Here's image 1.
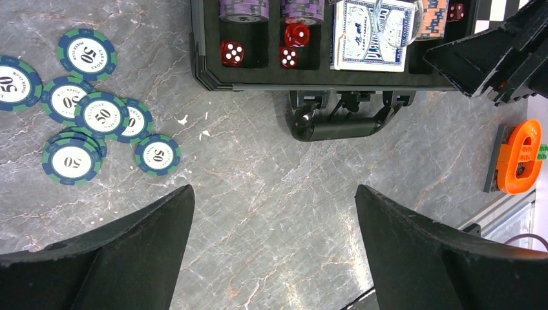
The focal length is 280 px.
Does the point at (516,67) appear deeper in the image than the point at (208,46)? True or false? true
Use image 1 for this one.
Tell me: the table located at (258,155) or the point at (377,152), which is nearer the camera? the table located at (258,155)
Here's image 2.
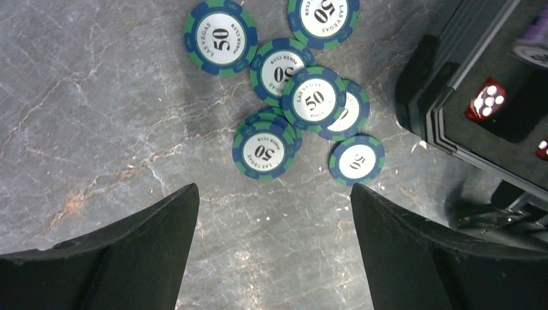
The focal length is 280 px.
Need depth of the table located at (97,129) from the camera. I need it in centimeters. 17 cm
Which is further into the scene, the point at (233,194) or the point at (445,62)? the point at (233,194)
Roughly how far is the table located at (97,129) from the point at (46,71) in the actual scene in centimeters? 4 cm
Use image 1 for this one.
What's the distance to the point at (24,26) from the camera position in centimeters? 21 cm
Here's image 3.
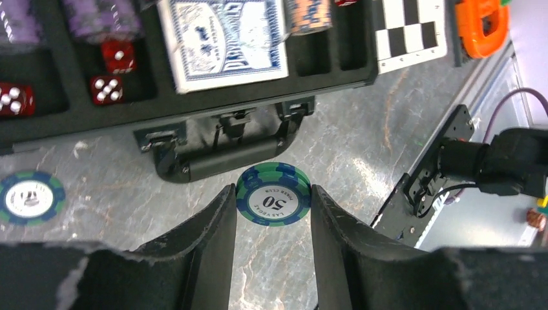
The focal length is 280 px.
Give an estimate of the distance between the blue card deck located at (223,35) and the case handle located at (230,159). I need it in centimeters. 11 cm
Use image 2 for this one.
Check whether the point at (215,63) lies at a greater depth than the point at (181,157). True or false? false
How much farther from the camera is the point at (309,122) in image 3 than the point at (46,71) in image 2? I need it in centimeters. 17 cm
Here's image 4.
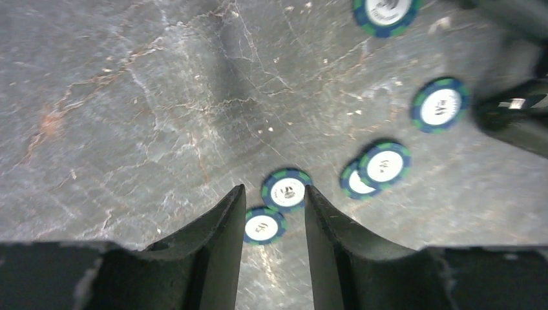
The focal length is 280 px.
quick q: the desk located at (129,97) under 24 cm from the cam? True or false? true
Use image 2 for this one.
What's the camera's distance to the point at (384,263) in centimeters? 10 cm
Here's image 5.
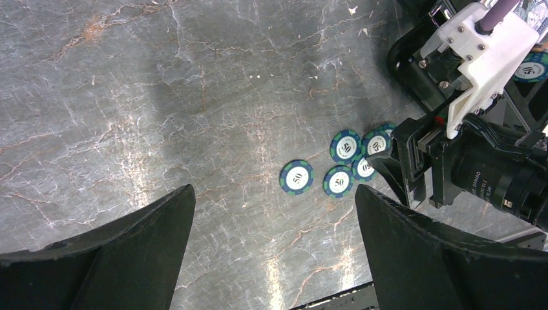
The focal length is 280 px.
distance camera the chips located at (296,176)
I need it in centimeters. 31 cm
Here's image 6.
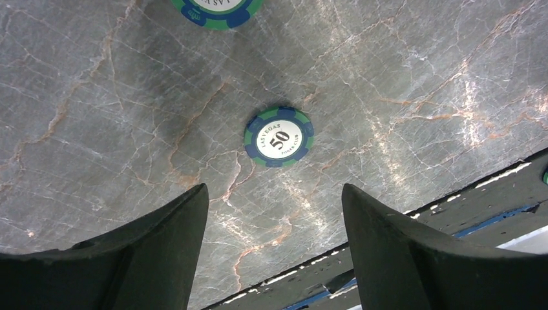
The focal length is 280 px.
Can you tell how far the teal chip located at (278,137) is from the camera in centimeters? 16 cm
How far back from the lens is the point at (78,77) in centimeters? 12 cm
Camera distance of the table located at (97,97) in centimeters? 13 cm
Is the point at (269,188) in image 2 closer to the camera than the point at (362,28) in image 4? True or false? false
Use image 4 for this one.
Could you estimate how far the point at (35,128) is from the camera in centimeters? 17 cm
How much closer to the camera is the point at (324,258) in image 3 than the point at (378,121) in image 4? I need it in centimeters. 11 cm
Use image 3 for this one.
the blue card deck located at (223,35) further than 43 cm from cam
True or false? false
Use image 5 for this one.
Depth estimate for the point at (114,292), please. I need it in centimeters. 8 cm
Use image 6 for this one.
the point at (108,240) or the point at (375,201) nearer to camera the point at (108,240)
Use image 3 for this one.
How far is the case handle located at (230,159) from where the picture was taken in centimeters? 26 cm
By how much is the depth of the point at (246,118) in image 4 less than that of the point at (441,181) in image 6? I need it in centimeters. 3 cm
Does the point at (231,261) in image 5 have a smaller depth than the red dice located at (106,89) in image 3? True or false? false
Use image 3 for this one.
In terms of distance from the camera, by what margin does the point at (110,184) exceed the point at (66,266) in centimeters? 20 cm
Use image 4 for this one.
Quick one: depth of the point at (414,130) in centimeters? 20 cm
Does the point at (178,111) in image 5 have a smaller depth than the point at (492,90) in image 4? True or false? false
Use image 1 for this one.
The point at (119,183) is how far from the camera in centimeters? 26 cm
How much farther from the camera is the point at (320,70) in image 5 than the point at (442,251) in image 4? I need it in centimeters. 25 cm
